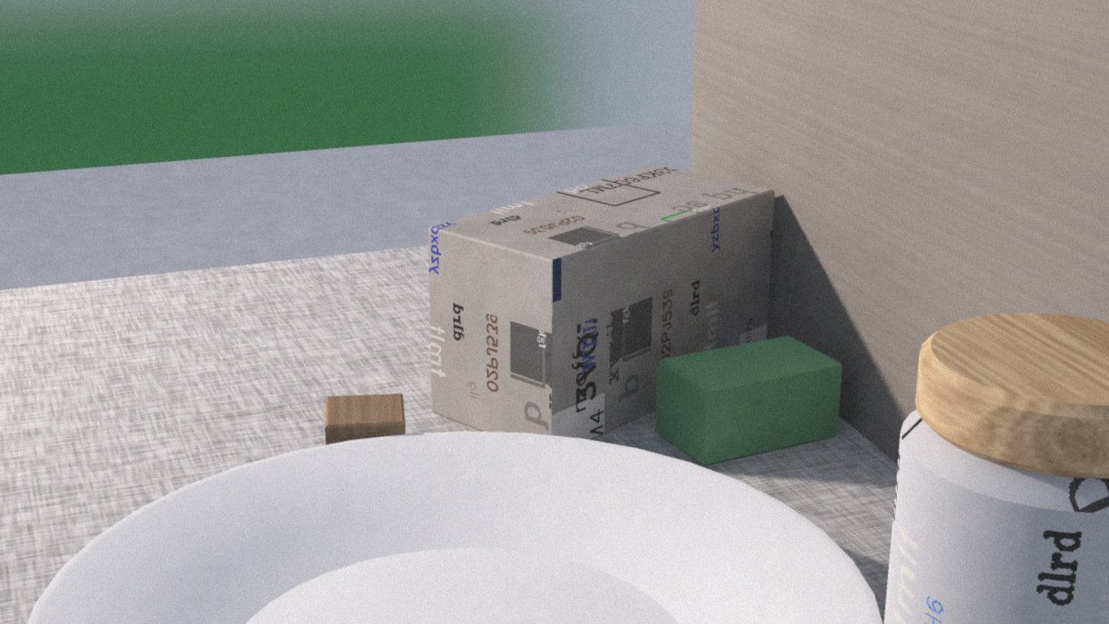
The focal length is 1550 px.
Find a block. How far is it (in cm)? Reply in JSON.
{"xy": [747, 399], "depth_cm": 55.0}
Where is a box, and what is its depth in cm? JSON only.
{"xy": [593, 298], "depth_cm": 55.4}
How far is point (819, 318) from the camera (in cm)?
60.5
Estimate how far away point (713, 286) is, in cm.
60.9
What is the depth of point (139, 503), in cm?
52.1
